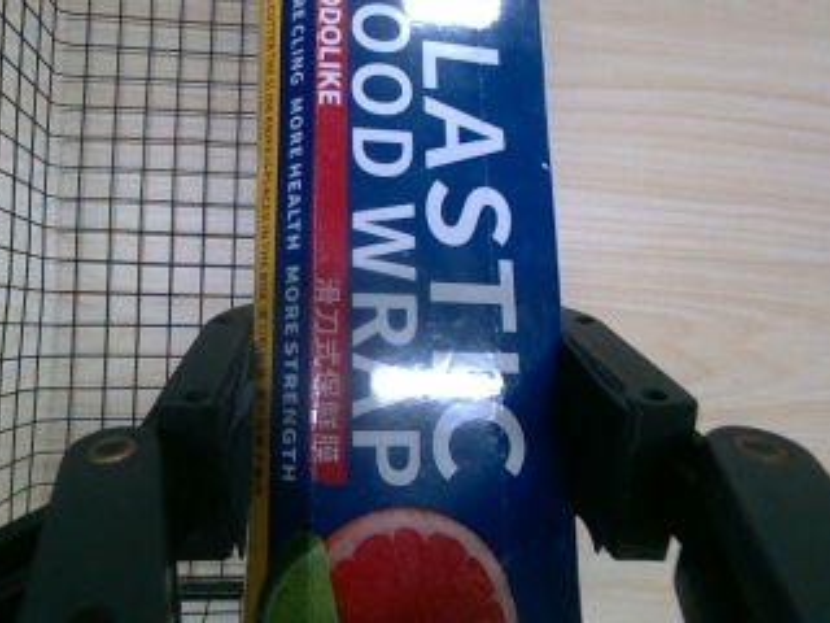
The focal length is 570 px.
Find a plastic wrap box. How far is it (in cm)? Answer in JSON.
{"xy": [416, 312], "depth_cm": 7.9}
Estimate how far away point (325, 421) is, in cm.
7.4
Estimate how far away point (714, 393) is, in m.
0.261
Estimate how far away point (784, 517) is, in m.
0.055
